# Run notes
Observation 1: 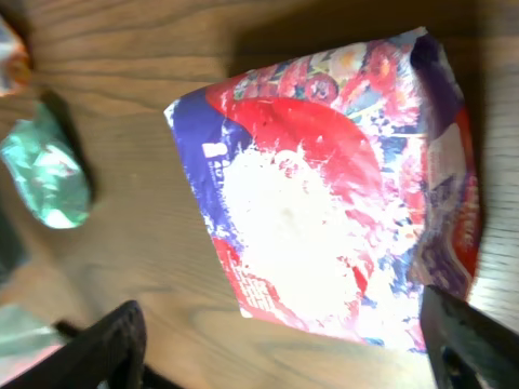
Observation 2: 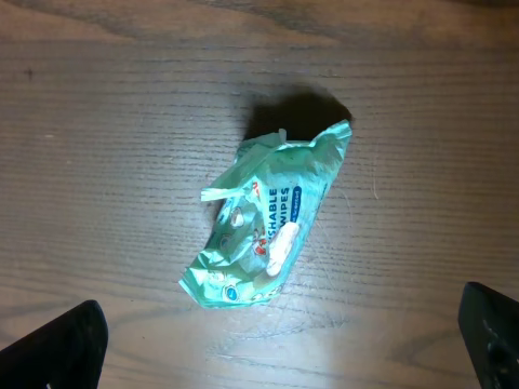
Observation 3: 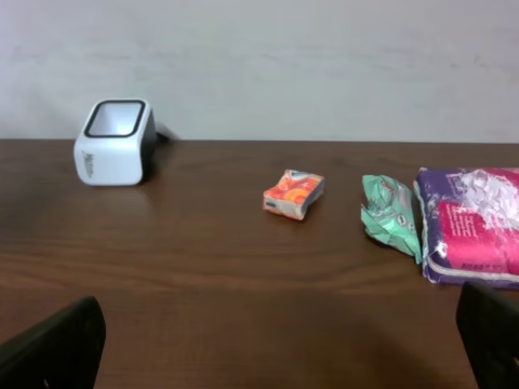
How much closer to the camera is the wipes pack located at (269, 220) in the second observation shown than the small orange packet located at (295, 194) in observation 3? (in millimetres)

245 mm.

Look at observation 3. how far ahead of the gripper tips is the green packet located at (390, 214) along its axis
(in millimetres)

247 mm.

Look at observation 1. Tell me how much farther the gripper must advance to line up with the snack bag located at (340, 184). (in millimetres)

45 mm.

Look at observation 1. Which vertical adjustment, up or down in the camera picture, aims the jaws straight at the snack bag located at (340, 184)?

Up.

